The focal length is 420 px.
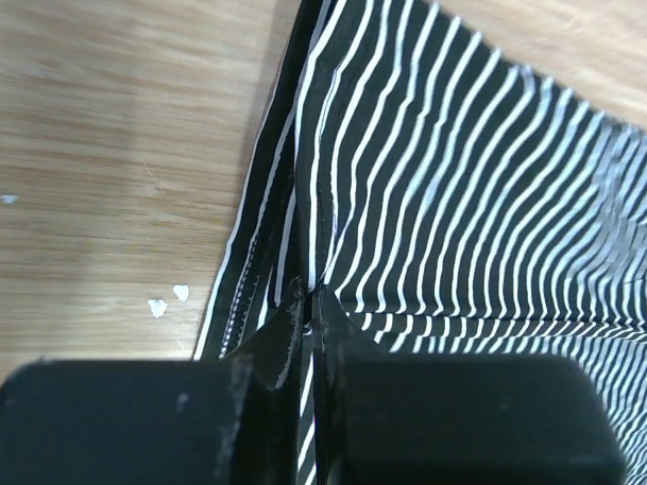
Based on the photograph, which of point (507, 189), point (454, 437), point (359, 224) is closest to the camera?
point (454, 437)

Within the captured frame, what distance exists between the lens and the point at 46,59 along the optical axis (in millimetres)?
118

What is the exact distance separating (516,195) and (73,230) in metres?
0.18

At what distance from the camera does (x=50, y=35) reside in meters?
0.12

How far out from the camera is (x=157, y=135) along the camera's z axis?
0.442 feet

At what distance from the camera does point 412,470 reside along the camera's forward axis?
0.03 meters

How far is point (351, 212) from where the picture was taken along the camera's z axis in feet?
0.55

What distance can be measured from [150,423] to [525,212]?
0.679 feet

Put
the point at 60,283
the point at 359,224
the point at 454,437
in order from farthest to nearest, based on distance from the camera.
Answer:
the point at 359,224, the point at 60,283, the point at 454,437

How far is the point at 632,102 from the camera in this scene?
19.8 centimetres

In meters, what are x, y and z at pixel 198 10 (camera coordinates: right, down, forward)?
(-0.038, -0.071, 0.126)

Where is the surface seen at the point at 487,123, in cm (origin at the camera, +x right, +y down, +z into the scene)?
(6.9, -5.0, 17.5)

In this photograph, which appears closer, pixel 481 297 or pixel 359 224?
pixel 359 224

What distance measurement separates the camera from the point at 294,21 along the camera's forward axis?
13.6 centimetres

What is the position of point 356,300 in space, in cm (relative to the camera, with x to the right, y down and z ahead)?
(1.4, 2.5, 18.3)

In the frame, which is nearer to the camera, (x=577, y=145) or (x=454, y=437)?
(x=454, y=437)

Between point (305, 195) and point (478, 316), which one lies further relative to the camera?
point (478, 316)

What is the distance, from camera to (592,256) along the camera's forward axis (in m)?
0.23

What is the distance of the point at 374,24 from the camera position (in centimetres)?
14.3

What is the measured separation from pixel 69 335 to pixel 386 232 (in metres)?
0.13

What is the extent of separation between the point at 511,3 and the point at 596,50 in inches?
2.04

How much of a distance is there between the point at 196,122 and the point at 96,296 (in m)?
0.07
